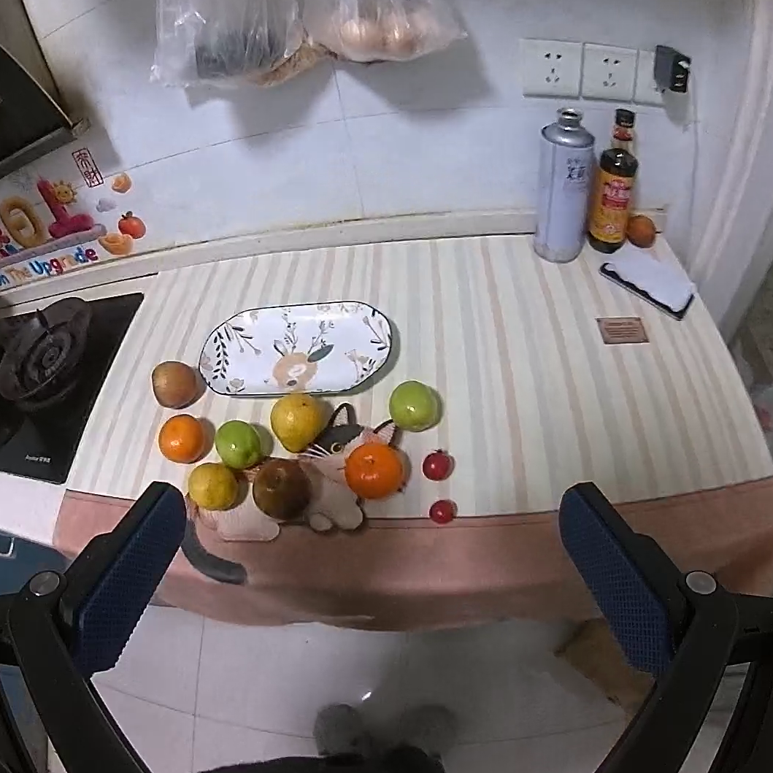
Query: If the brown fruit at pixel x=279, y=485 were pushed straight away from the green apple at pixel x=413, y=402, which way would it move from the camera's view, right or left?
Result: Left
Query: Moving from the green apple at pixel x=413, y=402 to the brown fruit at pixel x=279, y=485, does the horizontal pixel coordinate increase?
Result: No
